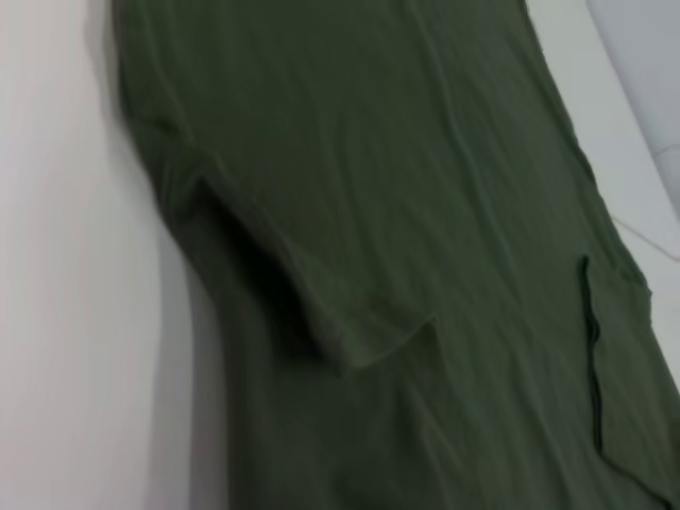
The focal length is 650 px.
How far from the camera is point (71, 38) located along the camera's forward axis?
228 mm

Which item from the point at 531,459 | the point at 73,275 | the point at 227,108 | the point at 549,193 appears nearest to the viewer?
the point at 73,275

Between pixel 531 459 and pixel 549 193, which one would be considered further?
pixel 549 193

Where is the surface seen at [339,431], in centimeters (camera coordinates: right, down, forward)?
(0.2, 6.2, 23.2)

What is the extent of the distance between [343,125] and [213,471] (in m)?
0.20

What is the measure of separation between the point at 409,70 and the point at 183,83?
0.20 meters

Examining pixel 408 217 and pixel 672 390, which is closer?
pixel 408 217

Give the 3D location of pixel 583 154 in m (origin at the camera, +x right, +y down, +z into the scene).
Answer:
(0.233, -0.097, 0.607)

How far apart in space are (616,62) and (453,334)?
807 mm

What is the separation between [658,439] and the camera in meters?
0.46

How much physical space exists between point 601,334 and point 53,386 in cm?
40.1

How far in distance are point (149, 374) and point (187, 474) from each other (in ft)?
0.10

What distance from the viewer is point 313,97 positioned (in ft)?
1.06

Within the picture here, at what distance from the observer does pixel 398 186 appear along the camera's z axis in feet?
1.14

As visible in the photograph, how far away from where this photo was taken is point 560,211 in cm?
51.5

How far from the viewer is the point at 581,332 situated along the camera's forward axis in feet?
1.47

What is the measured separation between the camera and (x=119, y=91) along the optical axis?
233 mm

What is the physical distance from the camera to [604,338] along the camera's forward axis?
47.0 centimetres

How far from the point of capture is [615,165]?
2.420 ft

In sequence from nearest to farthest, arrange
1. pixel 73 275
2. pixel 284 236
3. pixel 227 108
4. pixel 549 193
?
pixel 73 275, pixel 284 236, pixel 227 108, pixel 549 193

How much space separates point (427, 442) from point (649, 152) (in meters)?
0.79

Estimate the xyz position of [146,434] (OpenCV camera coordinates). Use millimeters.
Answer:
(-53, 50, 185)

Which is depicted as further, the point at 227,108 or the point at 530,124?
the point at 530,124
